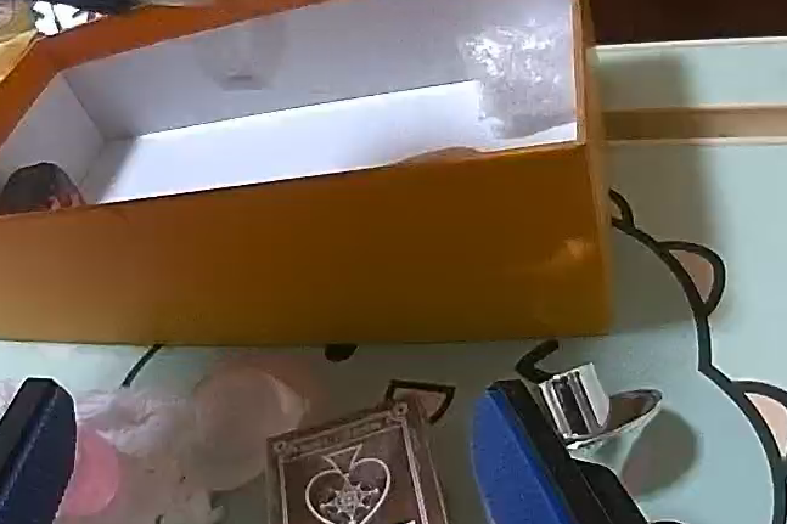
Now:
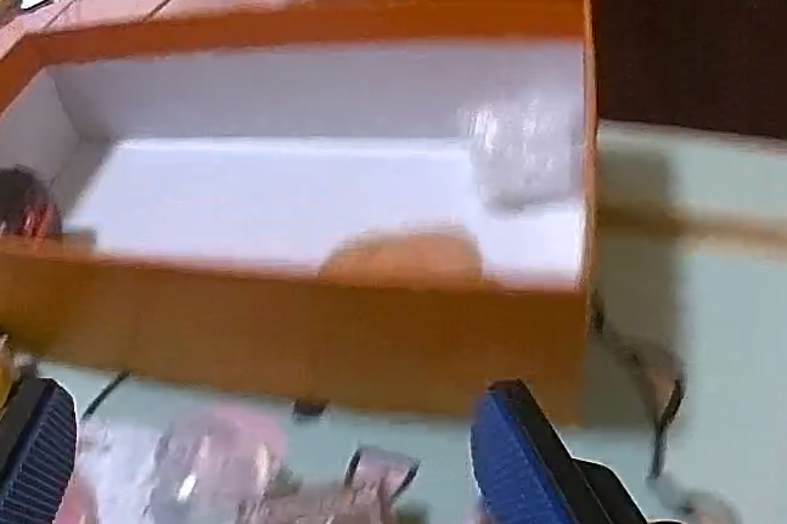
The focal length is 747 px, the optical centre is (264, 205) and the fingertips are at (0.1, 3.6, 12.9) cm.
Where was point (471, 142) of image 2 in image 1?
[477, 73]
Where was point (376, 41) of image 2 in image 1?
out of view
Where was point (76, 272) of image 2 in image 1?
[99, 229]
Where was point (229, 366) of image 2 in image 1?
[258, 320]
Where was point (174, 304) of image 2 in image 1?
[199, 254]
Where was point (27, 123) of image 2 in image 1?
[49, 125]
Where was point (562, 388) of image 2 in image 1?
[594, 285]
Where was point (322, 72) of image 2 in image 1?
[323, 28]
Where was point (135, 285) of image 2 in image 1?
[159, 237]
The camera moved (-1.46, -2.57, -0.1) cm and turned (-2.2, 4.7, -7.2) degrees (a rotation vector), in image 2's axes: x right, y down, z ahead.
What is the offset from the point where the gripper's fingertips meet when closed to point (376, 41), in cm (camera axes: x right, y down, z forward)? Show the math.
Same point in image 1: out of view, so can't triangulate
Estimated depth ≈ 26.7 cm
Right of the camera ≈ 4.1 cm
Down from the camera ≈ -6.0 cm
Offset = (right, down, depth) - fingertips = (4.1, -6.0, 26.7) - (0.1, 3.6, 12.9) = (4.0, -9.6, 13.8) cm
Between the fingers? no
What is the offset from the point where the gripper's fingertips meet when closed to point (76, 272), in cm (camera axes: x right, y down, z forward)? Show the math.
Same point in image 1: (99, 229)
Lens distortion: small
Without the rotation = (99, 229) rotated by (2.2, -4.7, 7.2) degrees = (34, 175)
Shift in y = 175 - 272 = -97 px
Pixels from centre = 175 - 205 = -30 px
Depth = (focal length × move down - pixels from centre × move ahead) / shift = (747 × (-2.57) - (-30) × (-0.1)) / (-97) = (-1919.79 - 3) / (-97) = -1922.79 / (-97) = 19.8 cm
Right of the camera = (x - centre x) × depth / focal length = (76 - 264) × 19.8 / 747 = -5.0 cm
Down from the camera = (y - centre y) × depth / focal length = (272 - 205) × 19.8 / 747 = 1.8 cm
Offset = (right, down, depth) - fingertips = (-5.0, 1.8, 19.8) - (0.1, 3.6, 12.9) = (-5.1, -1.8, 6.9) cm
Between the fingers? no
